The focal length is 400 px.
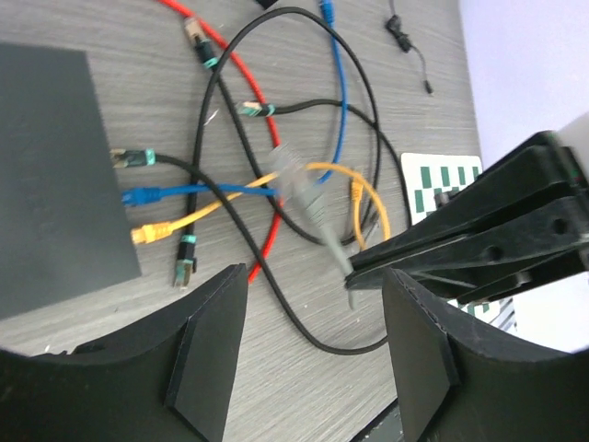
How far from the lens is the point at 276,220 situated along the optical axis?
16.08 inches

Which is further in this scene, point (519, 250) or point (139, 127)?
point (139, 127)

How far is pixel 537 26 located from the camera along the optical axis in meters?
0.76

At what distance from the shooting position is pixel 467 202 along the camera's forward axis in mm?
206

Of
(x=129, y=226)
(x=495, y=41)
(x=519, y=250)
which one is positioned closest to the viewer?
(x=519, y=250)

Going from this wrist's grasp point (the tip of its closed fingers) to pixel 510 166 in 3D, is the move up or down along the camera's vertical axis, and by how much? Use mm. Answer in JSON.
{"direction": "up", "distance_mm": 47}

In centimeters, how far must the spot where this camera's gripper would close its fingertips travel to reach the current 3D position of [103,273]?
18.1

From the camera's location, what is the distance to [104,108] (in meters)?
0.31

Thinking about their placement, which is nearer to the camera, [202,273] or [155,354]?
[155,354]

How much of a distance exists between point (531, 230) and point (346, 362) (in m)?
0.33

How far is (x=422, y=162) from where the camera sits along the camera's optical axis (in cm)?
64.8

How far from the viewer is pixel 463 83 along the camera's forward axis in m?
0.81

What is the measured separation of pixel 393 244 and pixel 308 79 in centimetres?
31.2

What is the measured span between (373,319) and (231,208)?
0.27 meters

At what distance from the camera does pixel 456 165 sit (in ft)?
2.44

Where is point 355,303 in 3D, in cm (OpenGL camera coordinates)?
(7.7, -10.3, -49.3)

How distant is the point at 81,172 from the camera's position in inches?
10.53

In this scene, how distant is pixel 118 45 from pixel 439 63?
2.003 feet

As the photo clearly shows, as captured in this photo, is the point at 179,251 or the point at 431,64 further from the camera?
the point at 431,64

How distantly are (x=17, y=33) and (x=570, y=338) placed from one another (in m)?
1.03

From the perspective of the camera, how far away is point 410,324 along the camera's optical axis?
0.10m

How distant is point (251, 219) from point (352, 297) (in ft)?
0.58

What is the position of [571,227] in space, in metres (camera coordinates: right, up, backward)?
(0.127, -0.003, -0.173)

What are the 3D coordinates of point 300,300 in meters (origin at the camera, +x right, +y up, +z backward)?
(0.007, -0.085, -0.428)

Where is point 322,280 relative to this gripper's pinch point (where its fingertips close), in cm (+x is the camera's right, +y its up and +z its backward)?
(2.6, -4.9, -30.6)

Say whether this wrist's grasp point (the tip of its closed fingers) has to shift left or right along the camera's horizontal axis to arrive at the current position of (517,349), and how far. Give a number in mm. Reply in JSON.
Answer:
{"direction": "right", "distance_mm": 31}

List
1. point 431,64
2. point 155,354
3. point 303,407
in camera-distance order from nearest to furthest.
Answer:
point 155,354
point 303,407
point 431,64
